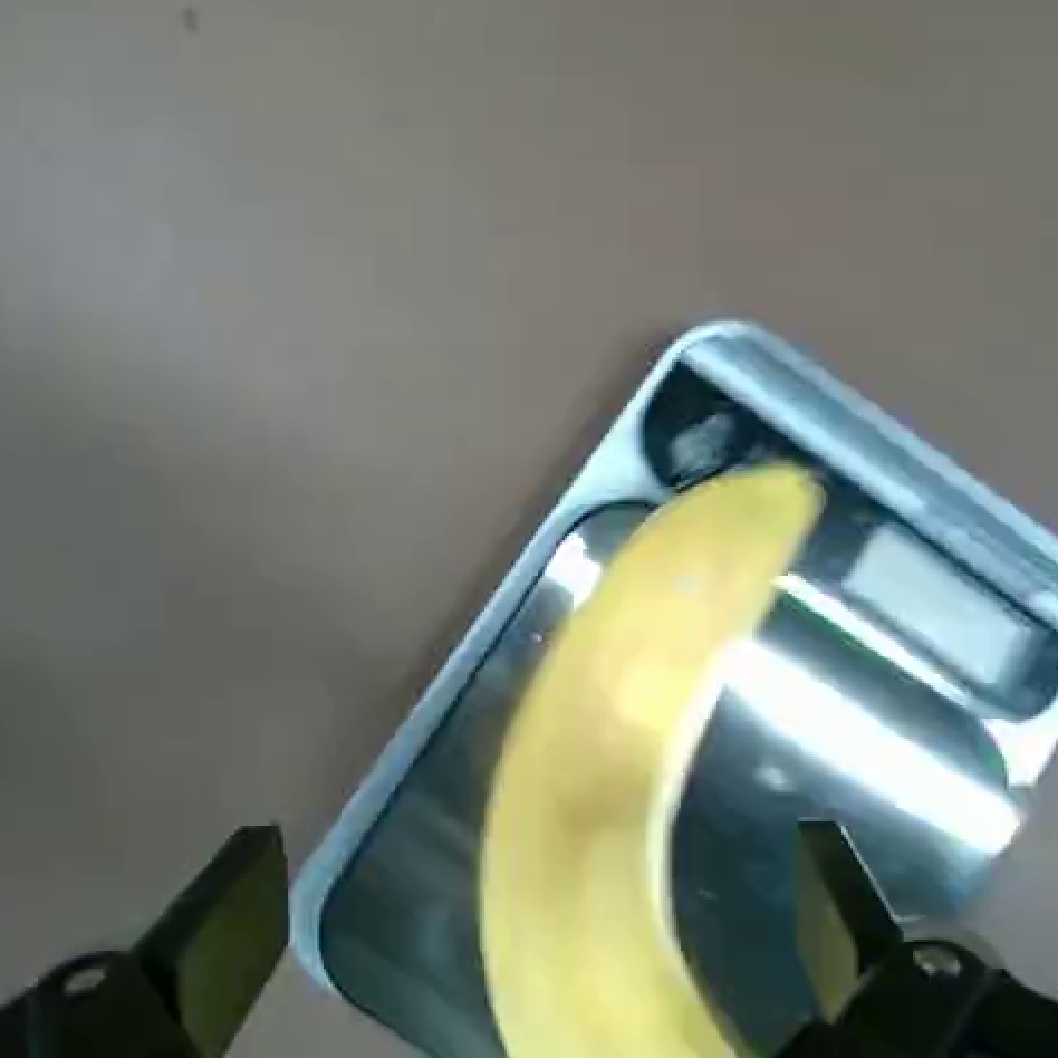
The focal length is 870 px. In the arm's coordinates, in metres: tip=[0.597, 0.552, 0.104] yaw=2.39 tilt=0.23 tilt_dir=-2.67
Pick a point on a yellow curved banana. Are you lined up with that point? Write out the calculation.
Yellow curved banana: pixel (588, 978)
Where the gripper would land: (544, 802)
Error right in the picture ≈ 0.008 m
Error up in the picture ≈ -0.035 m
Picture right, in the arm's axes = (cos(yaw), sin(yaw)) = (cos(2.39), sin(2.39)) = (-0.731, 0.683)
Picture up, in the arm's axes = (-sin(yaw), cos(yaw)) = (-0.683, -0.731)
Move = error right · picture right + error up · picture up = 0.008 · (-0.731, 0.683) + (-0.035) · (-0.683, -0.731) = (0.018, 0.031) m
Target = tip + move = (0.597, 0.552) + (0.018, 0.031) = (0.615, 0.583) m
Distance to move = √(0.018² + 0.031²) = 0.036 m
Lined up (within 0.02 m)? 0.036 ≥ 0.02, so no
